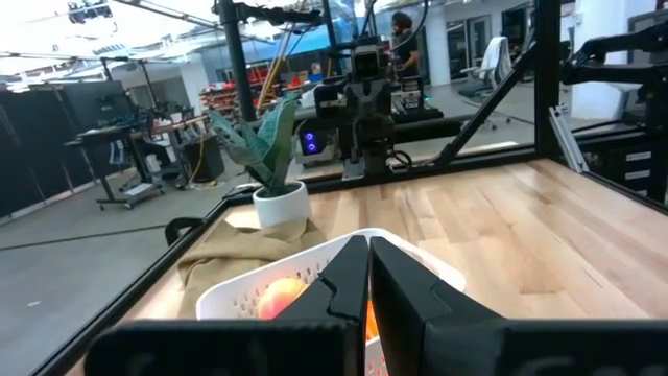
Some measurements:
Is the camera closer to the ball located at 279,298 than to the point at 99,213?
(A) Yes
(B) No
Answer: A
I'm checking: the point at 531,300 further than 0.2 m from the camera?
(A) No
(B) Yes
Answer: B
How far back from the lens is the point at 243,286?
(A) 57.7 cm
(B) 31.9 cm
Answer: B
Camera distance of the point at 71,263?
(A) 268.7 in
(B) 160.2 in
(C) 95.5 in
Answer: C
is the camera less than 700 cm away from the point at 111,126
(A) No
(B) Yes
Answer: B
